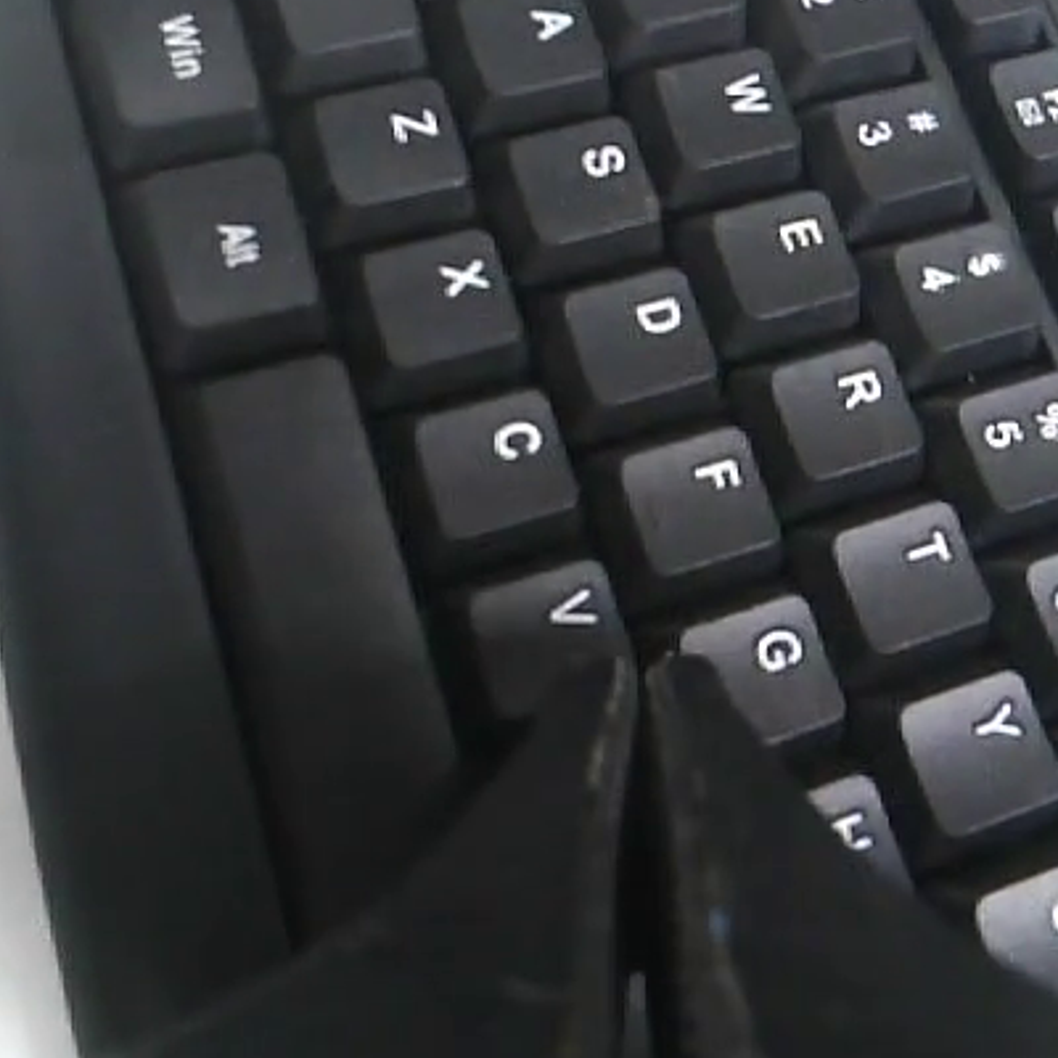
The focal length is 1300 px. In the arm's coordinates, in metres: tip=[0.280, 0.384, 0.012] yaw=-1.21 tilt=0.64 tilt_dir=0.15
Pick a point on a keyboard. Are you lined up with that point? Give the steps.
Keyboard: pixel (493, 281)
Spot straight below the gripper: (627, 821)
Error right in the picture ≈ -0.014 m
Error up in the picture ≈ 0.056 m
Picture right, in the arm's axes = (cos(yaw), sin(yaw)) = (cos(-1.21), sin(-1.21)) = (0.353, -0.936)
Picture up, in the arm's axes = (-sin(yaw), cos(yaw)) = (0.936, 0.353)
Move = error right × picture right + error up × picture up = -0.014 × (0.353, -0.936) + 0.056 × (0.936, 0.353) = (0.047, 0.033) m
Goal = tip + move = (0.280, 0.384) + (0.047, 0.033) = (0.327, 0.417) m
Distance to move = √(0.047² + 0.033²) = 0.057 m
Lined up (within 0.02 m)? 0.057 ≥ 0.02, so no
